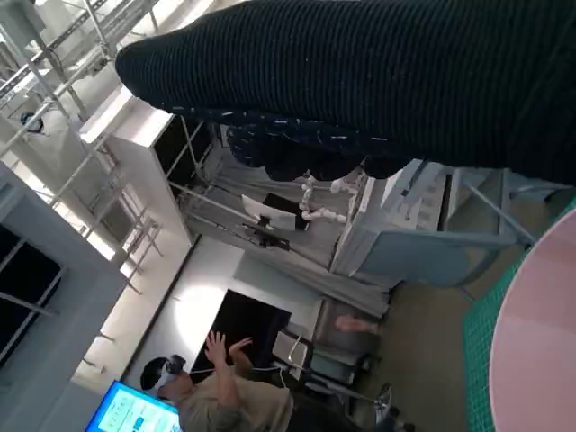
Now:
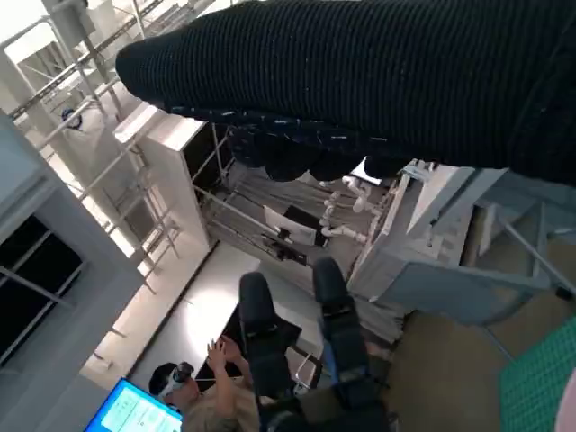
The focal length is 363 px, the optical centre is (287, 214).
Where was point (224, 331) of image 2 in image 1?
[214, 324]
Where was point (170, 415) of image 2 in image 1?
[168, 411]
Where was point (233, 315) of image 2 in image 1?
[222, 307]
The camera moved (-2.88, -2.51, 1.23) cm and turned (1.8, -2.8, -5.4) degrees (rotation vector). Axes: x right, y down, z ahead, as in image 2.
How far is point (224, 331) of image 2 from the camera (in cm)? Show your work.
Match in image 1: (214, 324)
Lens distortion: small
With the camera's turn undone = (214, 324) rotated by (-1.8, 2.8, 5.4) degrees = (221, 329)
Parallax in x = 221 − 224 = -3 px, too small to triangulate
Depth by eye ≈ 395.3 cm
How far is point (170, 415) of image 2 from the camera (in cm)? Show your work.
Match in image 1: (168, 411)
Lens distortion: small
With the camera's turn undone = (168, 411) rotated by (-1.8, 2.8, 5.4) degrees = (167, 411)
Parallax in y = 411 − 415 = -4 px, too small to triangulate
Depth by eye ≈ 278.6 cm
